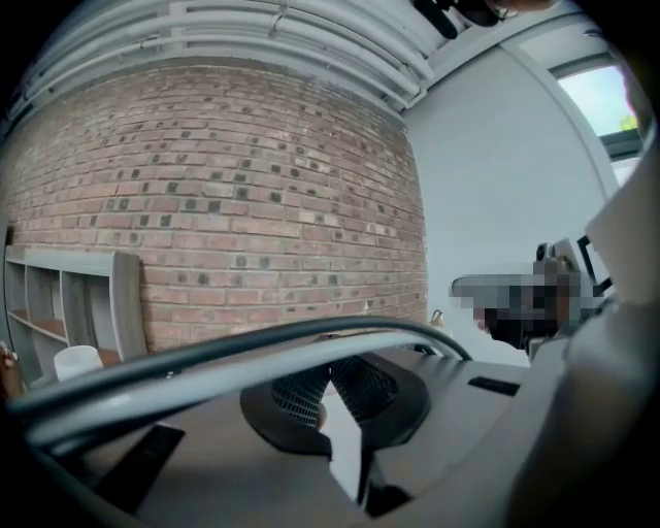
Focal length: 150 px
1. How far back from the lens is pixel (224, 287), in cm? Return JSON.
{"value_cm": 43.3}
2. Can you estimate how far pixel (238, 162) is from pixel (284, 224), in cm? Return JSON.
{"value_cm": 29.2}
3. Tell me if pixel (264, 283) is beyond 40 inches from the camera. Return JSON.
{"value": false}
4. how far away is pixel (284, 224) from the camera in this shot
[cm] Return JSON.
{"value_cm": 53.1}
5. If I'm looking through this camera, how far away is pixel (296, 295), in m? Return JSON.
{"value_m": 0.536}
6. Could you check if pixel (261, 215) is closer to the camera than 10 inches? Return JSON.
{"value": false}
